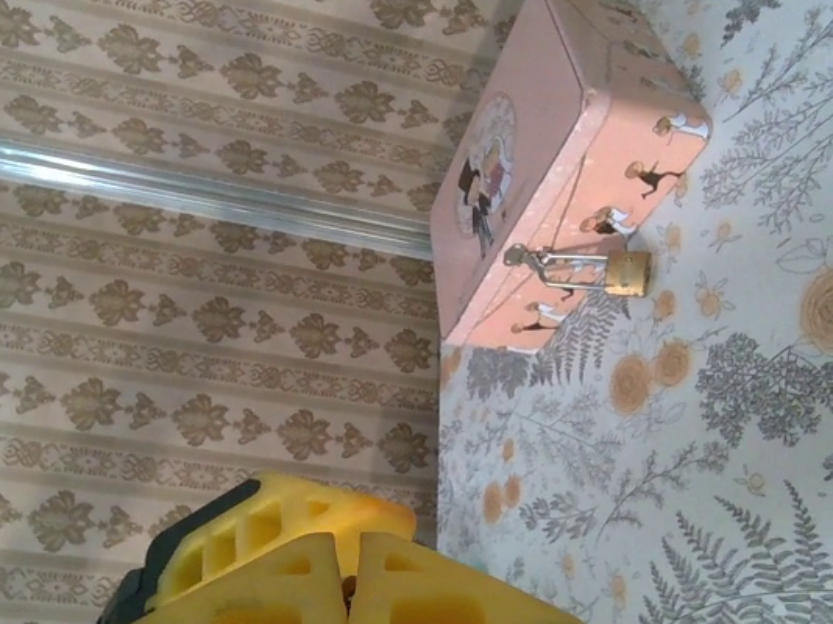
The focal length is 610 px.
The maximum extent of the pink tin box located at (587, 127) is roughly 27.4 centimetres.
